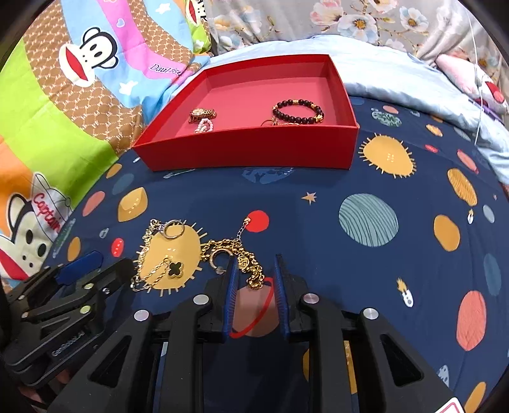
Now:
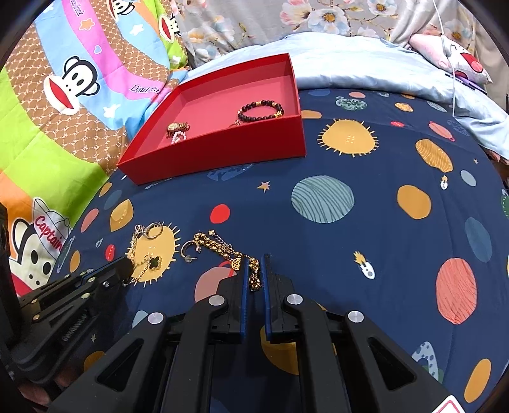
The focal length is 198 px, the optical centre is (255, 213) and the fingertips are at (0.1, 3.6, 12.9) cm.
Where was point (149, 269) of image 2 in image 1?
[167, 276]
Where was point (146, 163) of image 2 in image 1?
[166, 148]
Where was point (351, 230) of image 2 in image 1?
[395, 256]
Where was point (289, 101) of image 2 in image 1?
[328, 105]
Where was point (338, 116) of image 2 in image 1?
[377, 131]
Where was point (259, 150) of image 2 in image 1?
[304, 155]
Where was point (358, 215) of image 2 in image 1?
[402, 241]
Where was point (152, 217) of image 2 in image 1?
[171, 212]
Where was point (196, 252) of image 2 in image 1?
[228, 263]
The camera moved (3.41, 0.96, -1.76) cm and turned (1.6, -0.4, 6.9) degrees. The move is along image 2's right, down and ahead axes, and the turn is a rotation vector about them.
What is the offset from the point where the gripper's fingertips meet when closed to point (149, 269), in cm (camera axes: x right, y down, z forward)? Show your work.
In image 1: (167, 276)
Lens distortion: too large to triangulate
Depth ≈ 15.2 cm
Right of the camera ≈ -9.5 cm
Down from the camera ≈ 5.0 cm
From the fingertips = (right, down, depth) - fingertips = (-9.5, 5.0, 15.2) - (0.1, 3.6, 12.9) = (-9.6, 1.4, 2.3) cm
If I closed now, would that point be between the fingertips? no
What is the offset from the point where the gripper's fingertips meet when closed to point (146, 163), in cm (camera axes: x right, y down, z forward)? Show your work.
In image 1: (166, 148)
Lens distortion: too large to triangulate
Depth ≈ 20.7 cm
Right of the camera ≈ -13.3 cm
Down from the camera ≈ -6.2 cm
From the fingertips = (right, down, depth) - fingertips = (-13.3, -6.2, 20.7) - (0.1, 3.6, 12.9) = (-13.4, -9.8, 7.8) cm
If I closed now, would that point be between the fingertips? no
